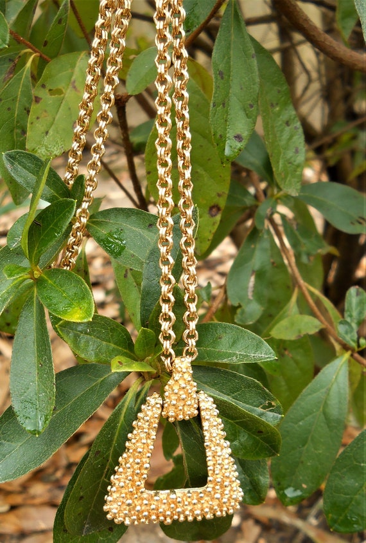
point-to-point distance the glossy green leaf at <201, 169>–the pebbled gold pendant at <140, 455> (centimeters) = 13.5
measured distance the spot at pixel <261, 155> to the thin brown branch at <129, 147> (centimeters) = 7.7
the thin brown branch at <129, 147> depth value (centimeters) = 39.2
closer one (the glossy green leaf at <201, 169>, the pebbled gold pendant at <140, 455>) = pebbled gold pendant
